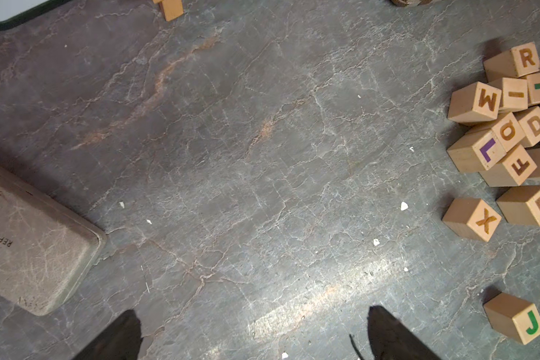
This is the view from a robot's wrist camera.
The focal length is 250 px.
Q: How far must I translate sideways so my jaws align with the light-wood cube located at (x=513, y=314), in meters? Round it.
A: 0.27 m right, approximately.
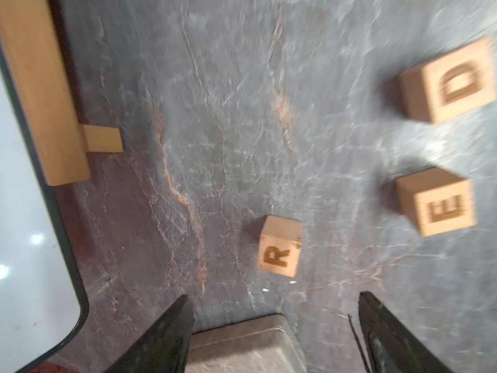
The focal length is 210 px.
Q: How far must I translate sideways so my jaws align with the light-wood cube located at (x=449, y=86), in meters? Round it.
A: 0.09 m right, approximately.
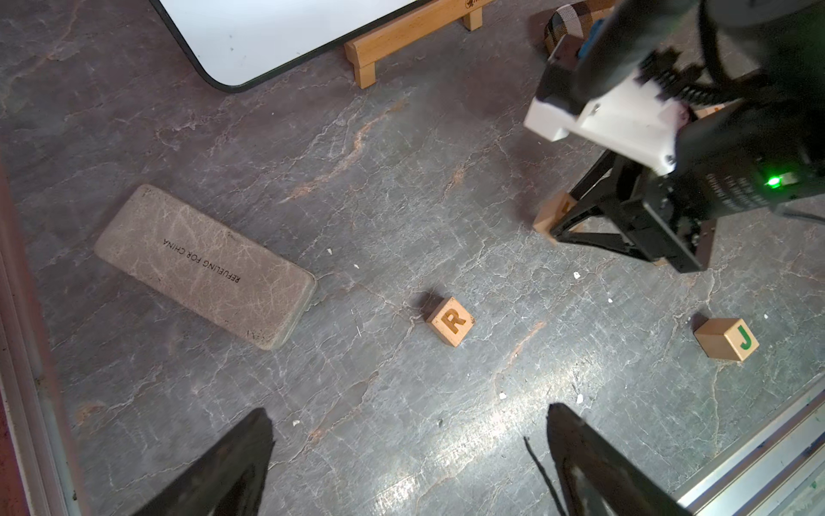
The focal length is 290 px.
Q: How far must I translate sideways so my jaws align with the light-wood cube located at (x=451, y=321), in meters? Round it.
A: 0.04 m right, approximately.
